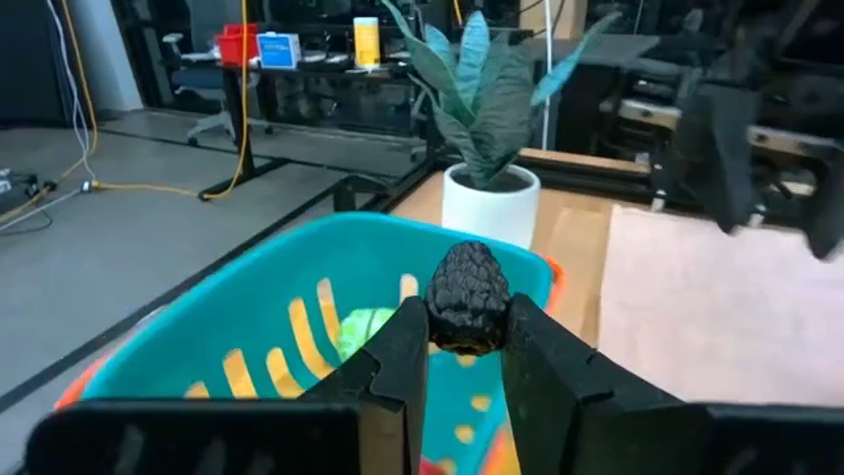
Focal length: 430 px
[request] Grasp planning: width of the small dark bumpy fruit seen at (467,298)? (in cm)
[reply] That'd be about 1.9 cm.
